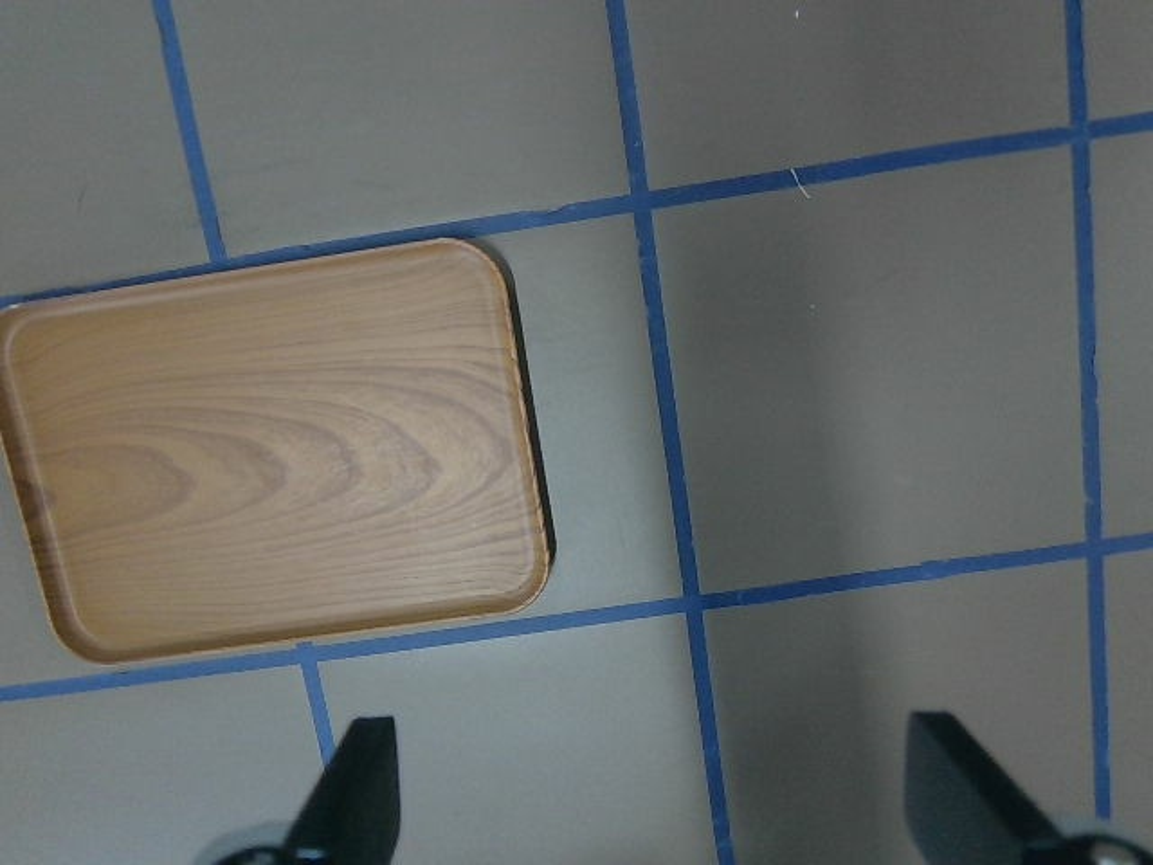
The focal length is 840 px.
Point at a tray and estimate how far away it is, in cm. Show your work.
Location: (281, 451)
Opposite edges: (17, 494), (528, 417)
Apparent span = sqrt((528 - 17)**2 + (494 - 417)**2) = 517 px
Real span ~ 31.2 cm
Depth = focal length * real span / apparent span = 840 * 31.2 / 517 = 50.7 cm
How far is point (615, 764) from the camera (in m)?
0.532
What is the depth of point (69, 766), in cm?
53.9
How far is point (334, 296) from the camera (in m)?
0.478
